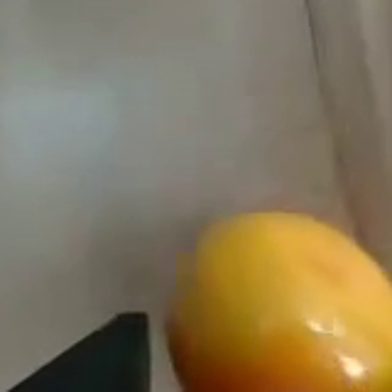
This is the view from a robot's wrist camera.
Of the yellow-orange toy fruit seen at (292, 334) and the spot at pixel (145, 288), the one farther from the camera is the spot at pixel (145, 288).
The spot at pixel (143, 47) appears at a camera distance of 11 centimetres.
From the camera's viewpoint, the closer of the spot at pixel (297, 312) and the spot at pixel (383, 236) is the spot at pixel (297, 312).
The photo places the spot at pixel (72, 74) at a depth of 11 centimetres.
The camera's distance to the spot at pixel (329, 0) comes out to 11 centimetres.
